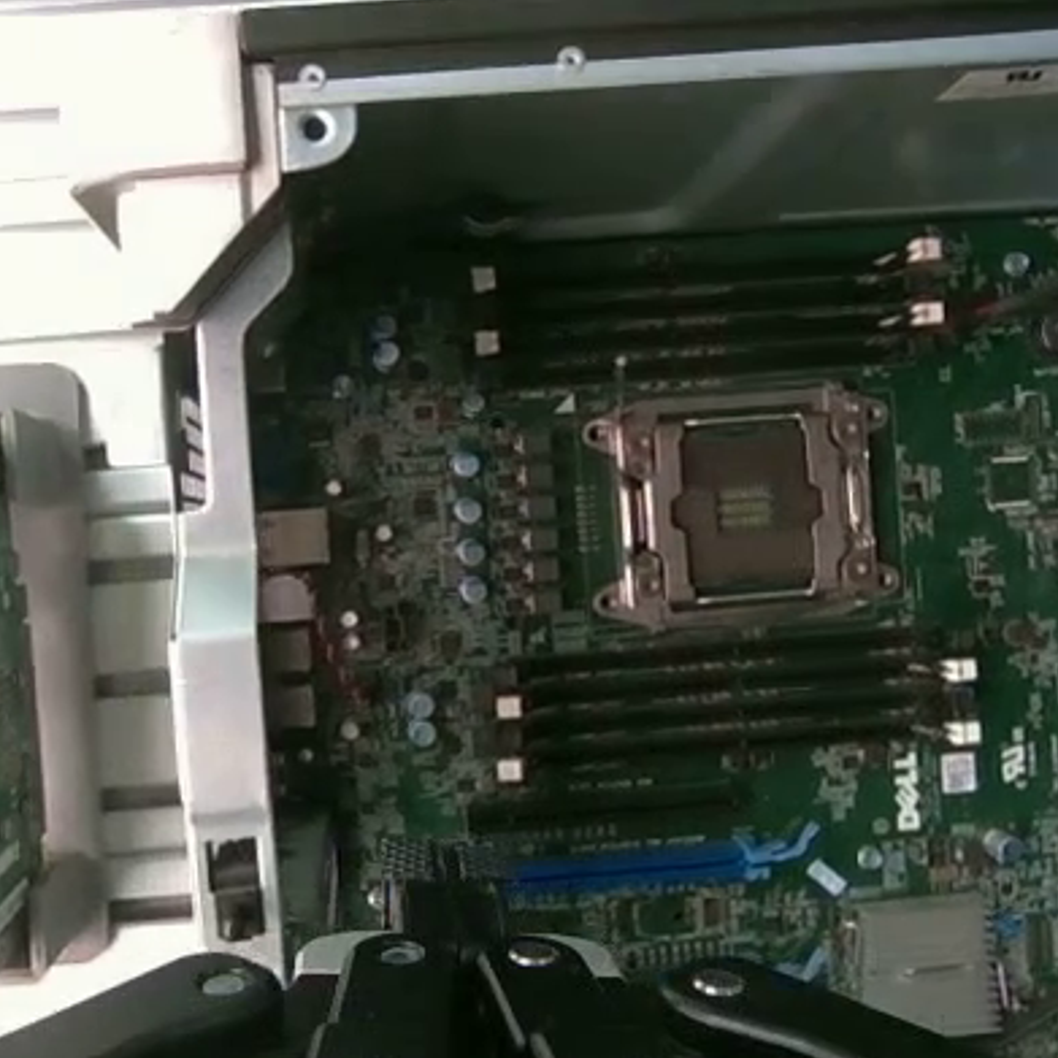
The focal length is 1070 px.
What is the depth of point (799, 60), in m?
0.214
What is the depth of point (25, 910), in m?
0.333
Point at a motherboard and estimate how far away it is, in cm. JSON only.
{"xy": [715, 575], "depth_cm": 35.5}
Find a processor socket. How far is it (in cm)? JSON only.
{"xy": [740, 488], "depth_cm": 35.5}
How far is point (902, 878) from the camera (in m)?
0.360
